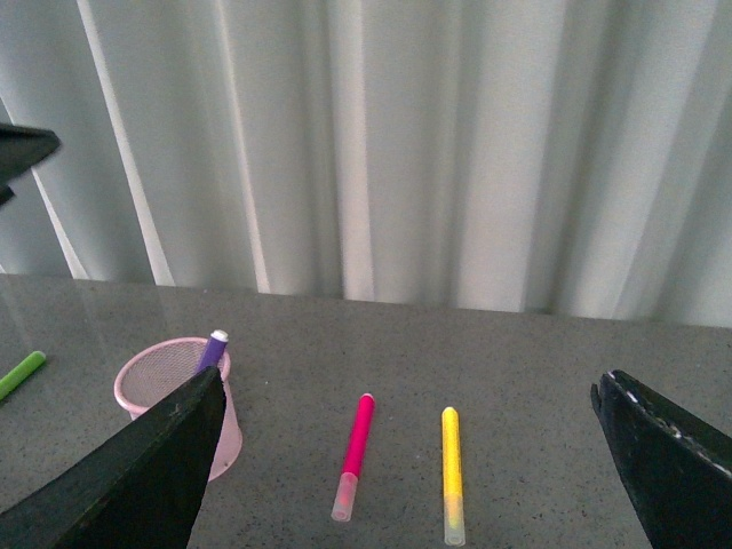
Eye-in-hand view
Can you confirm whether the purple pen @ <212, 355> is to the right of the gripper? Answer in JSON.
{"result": false}
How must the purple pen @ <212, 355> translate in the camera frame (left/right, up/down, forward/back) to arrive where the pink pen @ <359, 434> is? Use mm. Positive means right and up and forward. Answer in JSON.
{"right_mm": 122, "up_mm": -83, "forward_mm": 51}
